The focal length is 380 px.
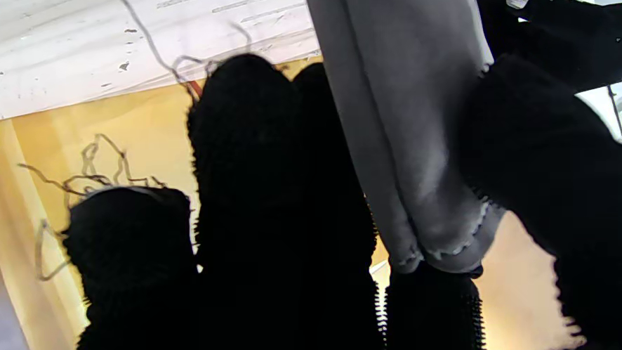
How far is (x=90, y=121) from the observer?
0.513 meters

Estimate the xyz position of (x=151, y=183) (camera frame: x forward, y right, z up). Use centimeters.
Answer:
(52.3, -21.4, -1.2)

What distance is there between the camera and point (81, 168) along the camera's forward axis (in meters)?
0.487

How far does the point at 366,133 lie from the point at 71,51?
14.37 inches

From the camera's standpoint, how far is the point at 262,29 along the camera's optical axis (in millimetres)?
477

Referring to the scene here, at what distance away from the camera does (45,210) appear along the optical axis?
453 millimetres

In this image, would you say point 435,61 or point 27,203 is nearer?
point 435,61

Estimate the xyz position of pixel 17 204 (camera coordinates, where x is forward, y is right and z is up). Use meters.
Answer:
(0.443, -0.333, -0.034)

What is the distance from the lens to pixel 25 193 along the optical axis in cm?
45.2

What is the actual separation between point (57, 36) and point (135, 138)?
0.744 ft

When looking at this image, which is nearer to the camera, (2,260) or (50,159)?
(2,260)

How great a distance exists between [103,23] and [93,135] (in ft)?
0.747

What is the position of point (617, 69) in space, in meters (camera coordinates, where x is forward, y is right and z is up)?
(0.274, 0.226, 0.078)

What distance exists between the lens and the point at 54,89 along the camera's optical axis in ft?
1.400

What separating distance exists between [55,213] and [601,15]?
0.566 metres

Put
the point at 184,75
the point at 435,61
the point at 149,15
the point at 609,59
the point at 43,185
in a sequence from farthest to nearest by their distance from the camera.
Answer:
the point at 184,75
the point at 43,185
the point at 149,15
the point at 609,59
the point at 435,61

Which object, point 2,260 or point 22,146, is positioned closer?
point 2,260

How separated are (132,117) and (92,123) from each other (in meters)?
0.050

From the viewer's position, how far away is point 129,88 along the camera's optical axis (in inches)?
20.37

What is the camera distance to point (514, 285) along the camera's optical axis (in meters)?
0.894

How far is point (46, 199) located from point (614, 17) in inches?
22.83

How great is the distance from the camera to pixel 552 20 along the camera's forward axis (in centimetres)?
26.9

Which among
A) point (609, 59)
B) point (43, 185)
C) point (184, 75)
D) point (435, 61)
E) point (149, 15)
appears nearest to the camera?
point (435, 61)
